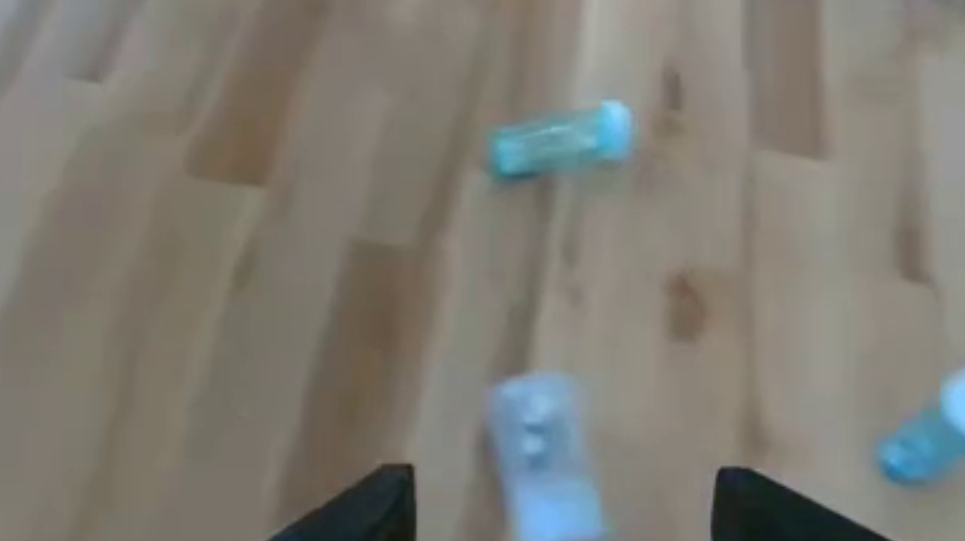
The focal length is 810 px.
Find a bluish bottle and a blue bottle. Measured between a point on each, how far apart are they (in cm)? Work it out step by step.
Bluish bottle: at (542, 459), depth ≈ 29.8 cm
Blue bottle: at (559, 140), depth ≈ 37.5 cm
Difference across the image ≈ 14.0 cm
Depth difference = 37.5 − 29.8 = 7.7 cm
Total distance = √(difference across the image² + depth difference²) = √(14.0² + 7.7²) = 16.0 cm
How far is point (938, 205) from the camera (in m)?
0.396
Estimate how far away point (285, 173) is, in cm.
37.2
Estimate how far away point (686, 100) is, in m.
0.412
